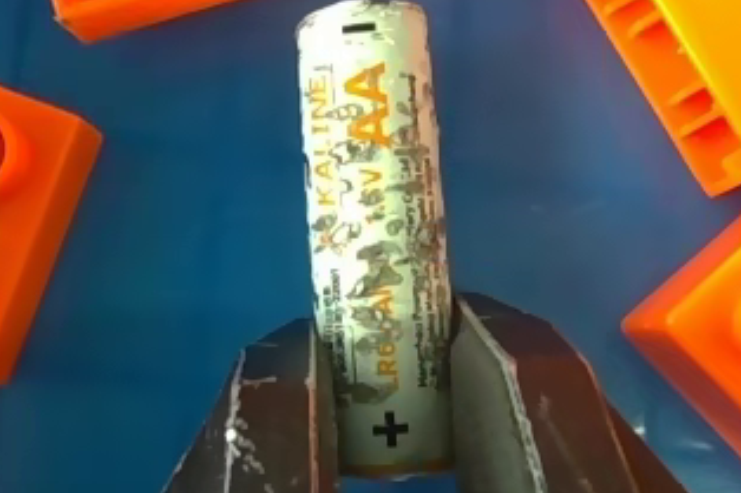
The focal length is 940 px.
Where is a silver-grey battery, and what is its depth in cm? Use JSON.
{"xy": [381, 277], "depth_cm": 9.5}
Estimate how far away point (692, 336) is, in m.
0.085
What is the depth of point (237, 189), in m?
0.103
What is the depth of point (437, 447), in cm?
9.5
